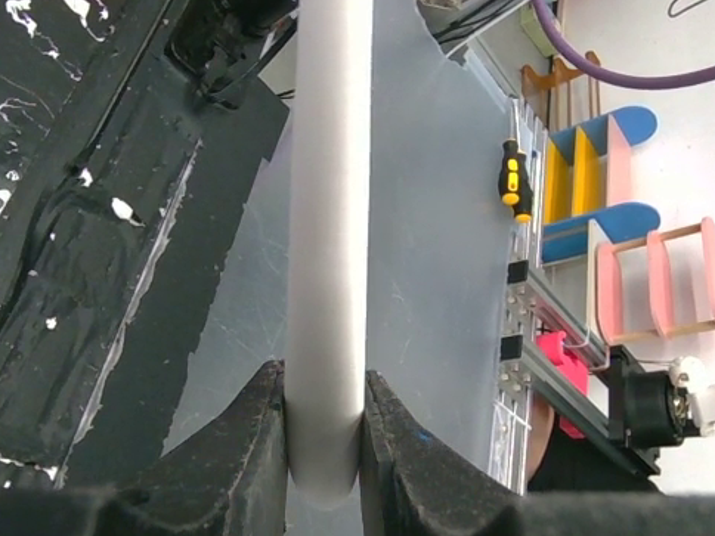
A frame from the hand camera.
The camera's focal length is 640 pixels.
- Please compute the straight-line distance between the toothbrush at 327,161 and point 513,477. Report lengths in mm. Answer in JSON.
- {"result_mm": 680}
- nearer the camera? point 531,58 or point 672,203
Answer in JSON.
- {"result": "point 672,203"}
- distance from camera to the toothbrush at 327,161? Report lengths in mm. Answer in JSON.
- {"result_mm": 116}
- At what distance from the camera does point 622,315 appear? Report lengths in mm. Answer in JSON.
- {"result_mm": 2352}
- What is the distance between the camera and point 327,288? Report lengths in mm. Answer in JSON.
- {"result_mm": 115}
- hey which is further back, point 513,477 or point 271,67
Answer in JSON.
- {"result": "point 513,477"}
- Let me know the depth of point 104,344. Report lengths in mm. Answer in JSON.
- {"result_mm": 379}
